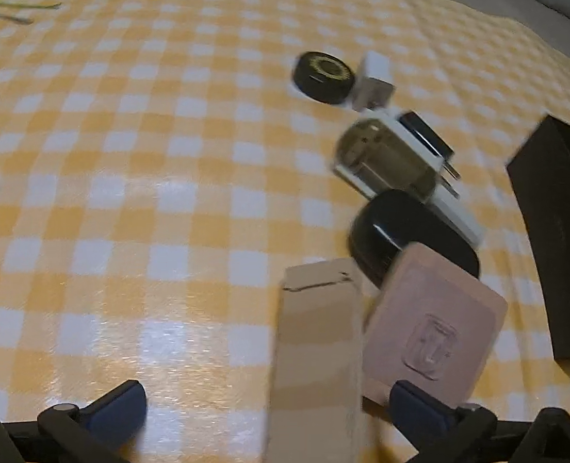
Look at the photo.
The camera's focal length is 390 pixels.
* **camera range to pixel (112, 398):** 4.2 inches.
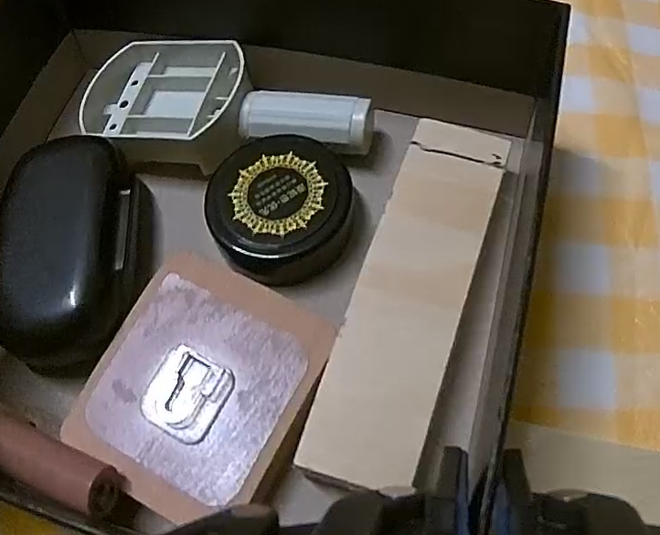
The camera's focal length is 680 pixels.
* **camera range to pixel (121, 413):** 7.6 inches.
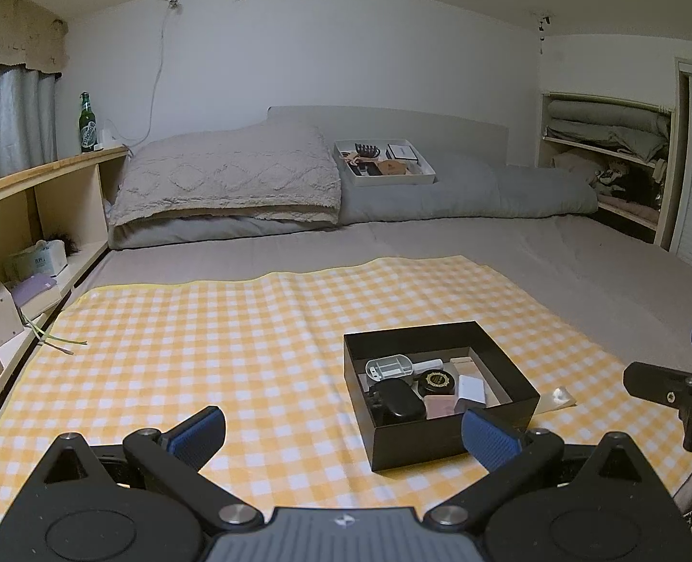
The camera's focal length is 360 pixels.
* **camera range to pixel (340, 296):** 28.3 inches.
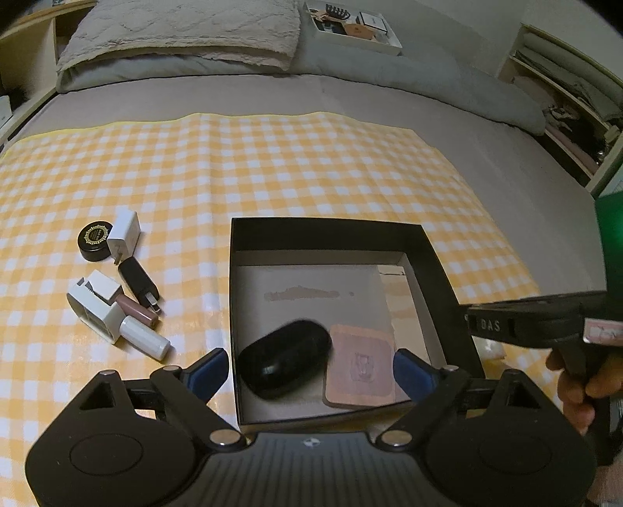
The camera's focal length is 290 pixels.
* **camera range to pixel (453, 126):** 29.0 inches.
